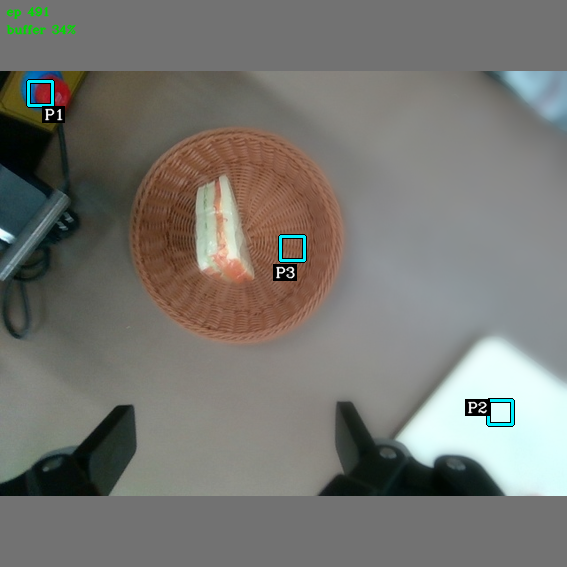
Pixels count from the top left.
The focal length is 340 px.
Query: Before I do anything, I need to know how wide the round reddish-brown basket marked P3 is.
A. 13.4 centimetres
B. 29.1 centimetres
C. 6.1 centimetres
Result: B
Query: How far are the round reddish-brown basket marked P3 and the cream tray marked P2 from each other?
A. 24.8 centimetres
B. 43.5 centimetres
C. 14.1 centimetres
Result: B
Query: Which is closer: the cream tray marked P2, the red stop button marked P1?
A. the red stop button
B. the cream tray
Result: A
